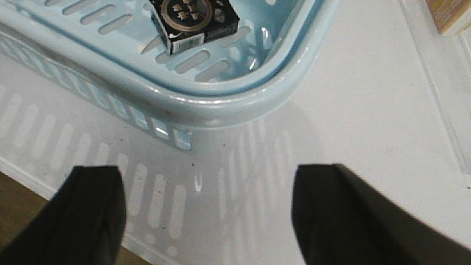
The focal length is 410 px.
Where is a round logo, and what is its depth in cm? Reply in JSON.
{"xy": [186, 10], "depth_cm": 40.0}
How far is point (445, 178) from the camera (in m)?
0.369
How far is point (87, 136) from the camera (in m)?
0.372
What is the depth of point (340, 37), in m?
0.432
